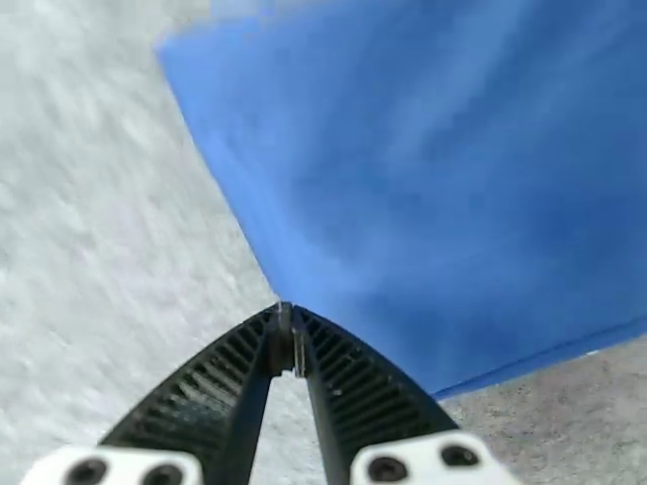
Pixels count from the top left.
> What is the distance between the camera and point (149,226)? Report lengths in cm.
about 17.6 cm
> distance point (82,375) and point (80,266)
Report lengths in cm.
about 5.1 cm
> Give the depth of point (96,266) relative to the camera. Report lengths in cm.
about 18.2 cm
